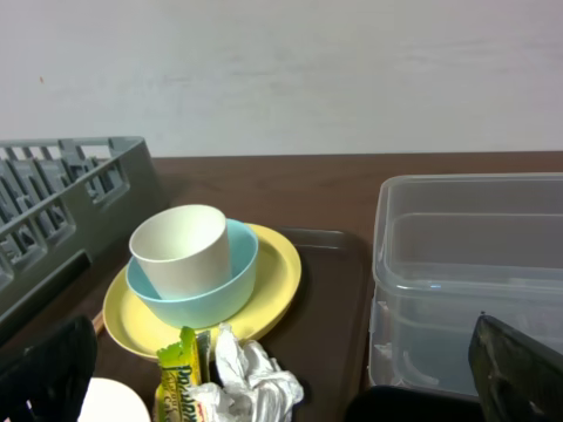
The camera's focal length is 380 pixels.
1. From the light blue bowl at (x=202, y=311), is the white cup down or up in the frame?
up
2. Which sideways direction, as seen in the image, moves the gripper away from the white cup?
right
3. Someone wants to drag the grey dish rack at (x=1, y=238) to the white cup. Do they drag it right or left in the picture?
right
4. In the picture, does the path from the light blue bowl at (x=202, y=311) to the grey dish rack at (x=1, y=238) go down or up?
up
